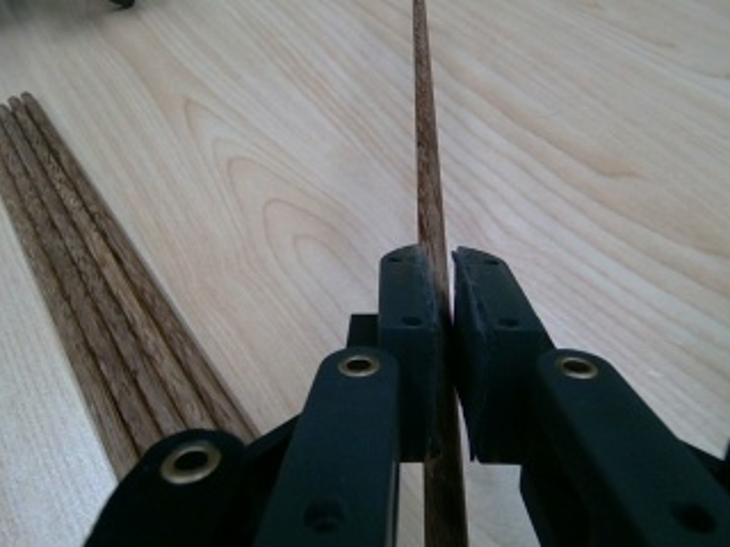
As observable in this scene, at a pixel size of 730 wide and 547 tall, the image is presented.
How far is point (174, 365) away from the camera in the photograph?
155 mm

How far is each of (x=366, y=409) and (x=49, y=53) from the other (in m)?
0.278

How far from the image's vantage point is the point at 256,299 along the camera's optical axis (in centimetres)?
16.9

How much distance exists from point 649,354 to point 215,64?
22.8 centimetres

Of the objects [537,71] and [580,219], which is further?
[537,71]

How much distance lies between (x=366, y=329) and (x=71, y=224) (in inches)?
5.91

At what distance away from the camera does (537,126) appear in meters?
0.214

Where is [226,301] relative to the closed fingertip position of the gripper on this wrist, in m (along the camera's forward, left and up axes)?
(0.057, 0.062, -0.003)

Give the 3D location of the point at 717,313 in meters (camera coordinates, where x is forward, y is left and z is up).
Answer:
(0.159, -0.119, -0.014)

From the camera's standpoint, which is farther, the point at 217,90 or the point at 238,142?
the point at 217,90

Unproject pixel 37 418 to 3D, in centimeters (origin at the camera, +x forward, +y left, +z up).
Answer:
(14.9, 9.4, -4.2)

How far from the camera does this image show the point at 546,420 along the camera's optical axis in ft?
0.214

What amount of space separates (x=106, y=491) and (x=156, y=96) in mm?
172

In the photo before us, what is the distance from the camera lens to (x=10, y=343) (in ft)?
0.535

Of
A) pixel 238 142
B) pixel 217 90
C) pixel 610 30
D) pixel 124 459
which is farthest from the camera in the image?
pixel 610 30

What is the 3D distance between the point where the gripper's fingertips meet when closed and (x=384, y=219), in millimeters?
80

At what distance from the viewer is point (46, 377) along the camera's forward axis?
15.6 centimetres

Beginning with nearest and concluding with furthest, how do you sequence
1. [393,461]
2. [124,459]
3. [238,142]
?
1. [393,461]
2. [124,459]
3. [238,142]

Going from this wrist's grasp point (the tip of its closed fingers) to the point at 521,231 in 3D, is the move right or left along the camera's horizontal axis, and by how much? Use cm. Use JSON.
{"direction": "right", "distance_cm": 4.2}

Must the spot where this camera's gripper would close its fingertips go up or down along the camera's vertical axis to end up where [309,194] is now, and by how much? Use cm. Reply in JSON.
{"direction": "up", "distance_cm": 3.7}

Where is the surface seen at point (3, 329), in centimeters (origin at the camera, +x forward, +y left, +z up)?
(16.6, 11.6, -1.8)

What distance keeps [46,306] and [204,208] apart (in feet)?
0.200

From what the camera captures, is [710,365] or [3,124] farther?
[3,124]

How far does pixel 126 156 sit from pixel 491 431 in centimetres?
19.3

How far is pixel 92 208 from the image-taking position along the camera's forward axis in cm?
19.1

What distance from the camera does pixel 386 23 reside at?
26.4 centimetres

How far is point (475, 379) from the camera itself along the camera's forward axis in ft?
0.257
